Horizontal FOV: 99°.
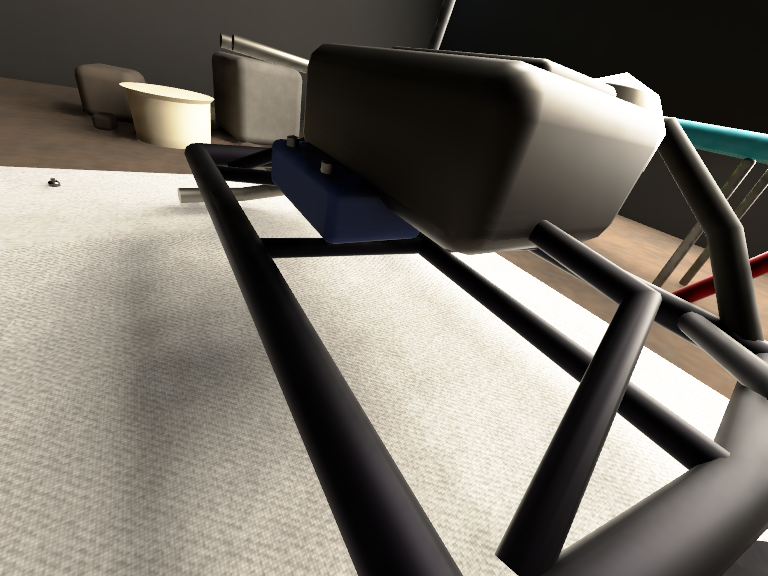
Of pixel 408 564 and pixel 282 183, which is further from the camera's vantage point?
pixel 282 183

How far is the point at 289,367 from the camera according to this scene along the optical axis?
0.28m

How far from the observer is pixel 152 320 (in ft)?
1.94

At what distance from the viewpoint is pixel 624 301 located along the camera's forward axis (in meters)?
0.27

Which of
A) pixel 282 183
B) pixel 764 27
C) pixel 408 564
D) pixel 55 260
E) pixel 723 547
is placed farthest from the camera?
pixel 764 27

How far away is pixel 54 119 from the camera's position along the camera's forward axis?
156.5 centimetres

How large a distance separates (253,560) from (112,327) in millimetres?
450

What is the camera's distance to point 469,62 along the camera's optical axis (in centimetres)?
29.2

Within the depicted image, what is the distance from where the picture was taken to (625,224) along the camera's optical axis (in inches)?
83.62

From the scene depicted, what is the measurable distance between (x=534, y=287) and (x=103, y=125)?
6.658 feet

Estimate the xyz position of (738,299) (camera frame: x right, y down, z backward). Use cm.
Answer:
(53.4, 1.7, -49.4)

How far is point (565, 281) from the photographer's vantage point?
3.766 ft

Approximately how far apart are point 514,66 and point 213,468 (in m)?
0.53

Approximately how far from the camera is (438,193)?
0.32m

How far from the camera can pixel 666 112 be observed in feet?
6.75

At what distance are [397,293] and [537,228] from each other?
506 millimetres

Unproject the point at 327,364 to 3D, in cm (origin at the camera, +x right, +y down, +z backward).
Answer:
(-4.8, 6.5, -27.9)

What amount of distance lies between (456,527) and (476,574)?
0.154 ft

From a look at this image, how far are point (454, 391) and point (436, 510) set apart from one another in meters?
0.21

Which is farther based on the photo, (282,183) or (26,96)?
(26,96)

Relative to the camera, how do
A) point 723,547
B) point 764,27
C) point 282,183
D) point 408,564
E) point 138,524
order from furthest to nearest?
point 764,27 → point 282,183 → point 138,524 → point 723,547 → point 408,564

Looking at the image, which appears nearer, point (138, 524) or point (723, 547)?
point (723, 547)

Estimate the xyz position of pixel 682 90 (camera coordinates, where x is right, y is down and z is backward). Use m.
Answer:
(1.807, -1.195, -1.984)
